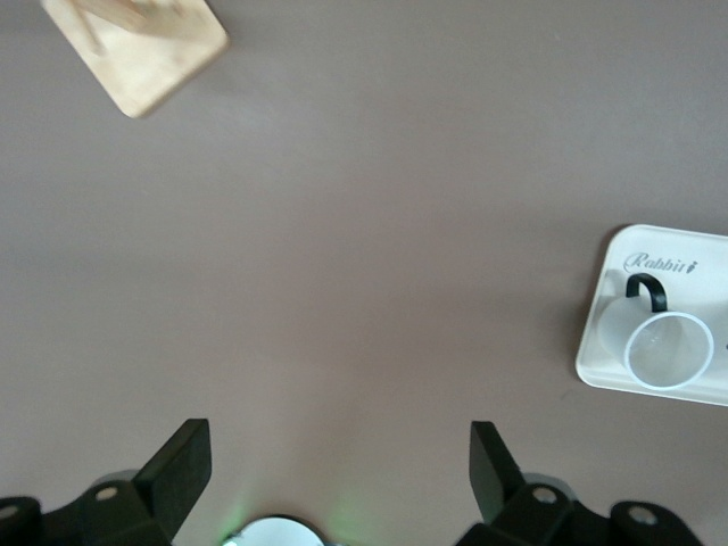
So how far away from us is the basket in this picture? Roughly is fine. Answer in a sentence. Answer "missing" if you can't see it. missing
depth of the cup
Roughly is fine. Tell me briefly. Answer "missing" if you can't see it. Looks like 55 cm.
